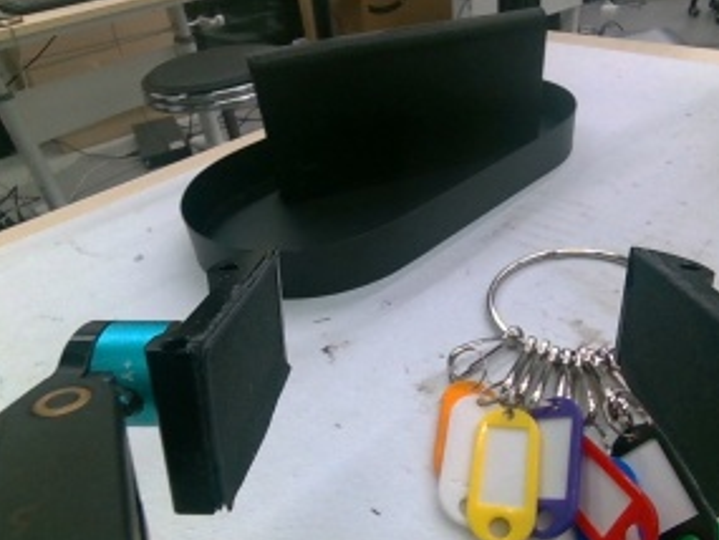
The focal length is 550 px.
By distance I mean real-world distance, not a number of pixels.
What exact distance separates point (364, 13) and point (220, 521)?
257.3cm

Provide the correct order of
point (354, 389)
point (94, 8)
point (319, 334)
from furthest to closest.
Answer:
point (94, 8) > point (319, 334) > point (354, 389)

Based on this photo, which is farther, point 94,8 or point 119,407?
point 94,8

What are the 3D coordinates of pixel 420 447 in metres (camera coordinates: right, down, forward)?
(0.023, 0.065, 0.199)

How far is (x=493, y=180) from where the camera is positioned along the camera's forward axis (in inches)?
12.51

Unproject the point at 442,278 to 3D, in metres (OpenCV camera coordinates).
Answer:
(0.044, 0.005, 0.281)

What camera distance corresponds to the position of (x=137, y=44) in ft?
6.485

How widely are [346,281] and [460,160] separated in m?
0.152

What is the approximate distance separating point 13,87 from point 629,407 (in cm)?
191.9

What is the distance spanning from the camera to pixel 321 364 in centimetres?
24.2

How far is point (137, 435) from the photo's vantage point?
0.739 feet

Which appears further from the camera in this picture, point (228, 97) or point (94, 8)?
point (94, 8)

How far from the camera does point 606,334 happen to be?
23.2 centimetres

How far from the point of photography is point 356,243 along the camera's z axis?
27.0 centimetres

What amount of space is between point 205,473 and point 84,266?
30.3 centimetres

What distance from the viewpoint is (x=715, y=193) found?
12.34 inches

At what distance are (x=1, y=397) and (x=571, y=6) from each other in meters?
2.779

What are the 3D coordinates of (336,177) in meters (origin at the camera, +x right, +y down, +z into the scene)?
(-0.014, -0.061, 0.364)

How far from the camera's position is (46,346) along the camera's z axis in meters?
0.283

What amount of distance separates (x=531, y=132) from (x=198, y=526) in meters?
0.321

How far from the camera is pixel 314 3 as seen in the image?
1.189 ft

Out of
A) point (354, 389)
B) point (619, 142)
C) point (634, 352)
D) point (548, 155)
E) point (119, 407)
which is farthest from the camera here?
point (619, 142)

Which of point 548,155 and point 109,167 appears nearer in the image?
point 548,155
